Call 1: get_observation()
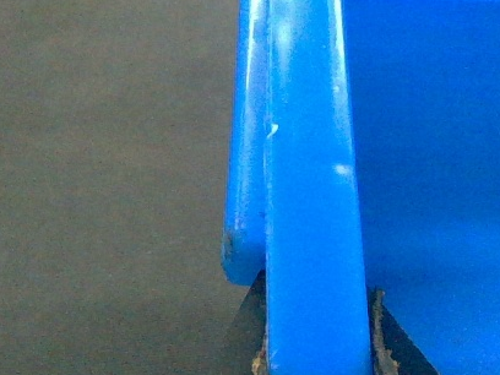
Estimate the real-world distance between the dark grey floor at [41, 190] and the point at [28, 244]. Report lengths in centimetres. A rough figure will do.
6 centimetres
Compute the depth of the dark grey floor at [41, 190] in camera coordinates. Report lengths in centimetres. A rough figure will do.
47 centimetres
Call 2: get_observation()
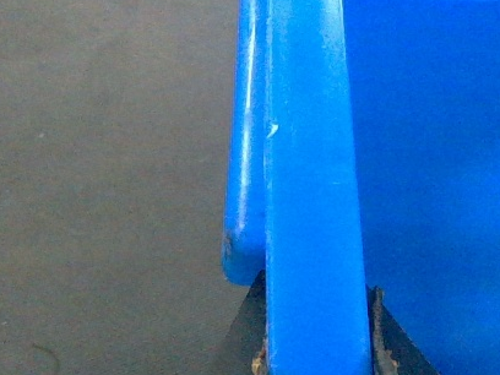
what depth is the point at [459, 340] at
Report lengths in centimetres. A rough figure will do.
23 centimetres
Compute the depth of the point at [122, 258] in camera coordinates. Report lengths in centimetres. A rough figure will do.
44 centimetres
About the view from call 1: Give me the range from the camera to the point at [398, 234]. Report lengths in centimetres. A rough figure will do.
25 centimetres
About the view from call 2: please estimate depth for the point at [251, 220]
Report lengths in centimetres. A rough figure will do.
9 centimetres
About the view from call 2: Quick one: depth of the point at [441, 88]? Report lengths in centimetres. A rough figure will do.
28 centimetres
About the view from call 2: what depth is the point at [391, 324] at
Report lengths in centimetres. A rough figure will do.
8 centimetres
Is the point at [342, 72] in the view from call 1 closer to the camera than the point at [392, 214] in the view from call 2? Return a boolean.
True
